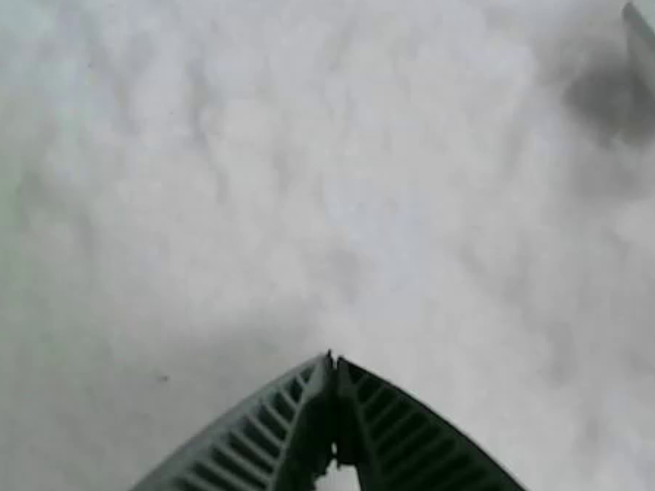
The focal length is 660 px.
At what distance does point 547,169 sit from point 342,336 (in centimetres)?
5.0

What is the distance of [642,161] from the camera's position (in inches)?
4.87

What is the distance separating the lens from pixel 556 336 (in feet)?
0.40

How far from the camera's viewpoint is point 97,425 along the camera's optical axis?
13.0 centimetres

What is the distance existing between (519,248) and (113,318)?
3.12 inches

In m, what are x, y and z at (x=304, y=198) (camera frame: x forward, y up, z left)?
(0.130, 0.009, 0.005)

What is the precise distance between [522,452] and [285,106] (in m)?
0.08

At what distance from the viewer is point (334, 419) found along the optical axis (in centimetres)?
12.2

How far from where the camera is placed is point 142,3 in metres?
0.14

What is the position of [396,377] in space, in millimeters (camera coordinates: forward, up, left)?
(125, -25, -13)

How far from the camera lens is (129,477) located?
0.13 m

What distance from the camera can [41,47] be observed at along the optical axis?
13.9cm

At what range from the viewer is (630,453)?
0.12 metres

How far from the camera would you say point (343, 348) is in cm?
12.6

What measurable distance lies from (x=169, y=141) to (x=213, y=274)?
0.03 m

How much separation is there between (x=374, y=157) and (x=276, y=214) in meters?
0.02

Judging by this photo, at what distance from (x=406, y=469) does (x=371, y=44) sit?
0.263ft

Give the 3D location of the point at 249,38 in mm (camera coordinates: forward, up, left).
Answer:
(134, 41, 16)
